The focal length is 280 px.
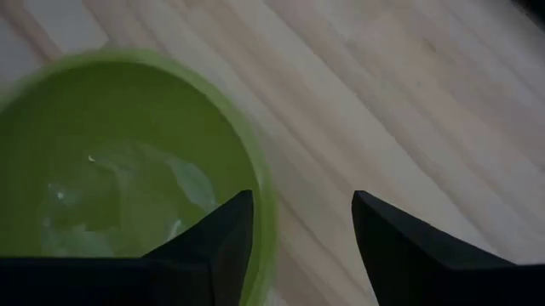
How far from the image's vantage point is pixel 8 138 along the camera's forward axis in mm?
165

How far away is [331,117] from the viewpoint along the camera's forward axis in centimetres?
21.1

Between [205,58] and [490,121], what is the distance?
22.1 cm

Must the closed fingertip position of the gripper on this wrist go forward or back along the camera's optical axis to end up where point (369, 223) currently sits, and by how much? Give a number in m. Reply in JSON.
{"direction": "back", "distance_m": 0.020}

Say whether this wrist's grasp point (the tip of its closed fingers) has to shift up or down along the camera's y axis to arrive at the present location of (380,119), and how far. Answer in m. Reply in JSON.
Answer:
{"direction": "up", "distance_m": 0.045}

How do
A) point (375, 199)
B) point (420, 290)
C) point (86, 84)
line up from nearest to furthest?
point (420, 290) → point (375, 199) → point (86, 84)

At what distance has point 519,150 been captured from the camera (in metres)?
0.191

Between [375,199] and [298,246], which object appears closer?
[375,199]

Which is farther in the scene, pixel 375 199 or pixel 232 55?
pixel 232 55

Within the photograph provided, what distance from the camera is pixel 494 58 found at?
0.197 metres

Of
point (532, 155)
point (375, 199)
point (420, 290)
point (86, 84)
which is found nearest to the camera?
point (420, 290)

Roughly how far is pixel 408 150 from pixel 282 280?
135mm

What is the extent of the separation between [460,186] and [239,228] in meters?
0.182

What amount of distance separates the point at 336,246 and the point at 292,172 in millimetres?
64

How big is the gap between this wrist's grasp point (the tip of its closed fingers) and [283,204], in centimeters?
10.5

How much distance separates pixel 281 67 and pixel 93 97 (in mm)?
133

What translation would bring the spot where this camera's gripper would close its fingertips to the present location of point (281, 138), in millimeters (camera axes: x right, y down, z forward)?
(-5, -31, 106)

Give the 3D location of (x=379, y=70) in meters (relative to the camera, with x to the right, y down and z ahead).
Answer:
(0.079, -0.063, 0.208)

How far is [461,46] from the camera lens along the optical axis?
0.201 meters

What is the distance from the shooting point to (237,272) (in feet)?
0.266

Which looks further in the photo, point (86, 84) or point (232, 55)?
point (232, 55)

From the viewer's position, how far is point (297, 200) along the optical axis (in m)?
0.211

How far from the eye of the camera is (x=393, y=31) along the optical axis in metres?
0.209

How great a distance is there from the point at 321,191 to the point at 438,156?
8.8 cm

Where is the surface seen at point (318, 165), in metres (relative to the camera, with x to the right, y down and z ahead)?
(0.033, 0.008, 0.210)

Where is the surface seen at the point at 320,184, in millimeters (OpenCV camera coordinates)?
(35, 22, 209)

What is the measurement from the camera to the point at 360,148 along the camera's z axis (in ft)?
0.678
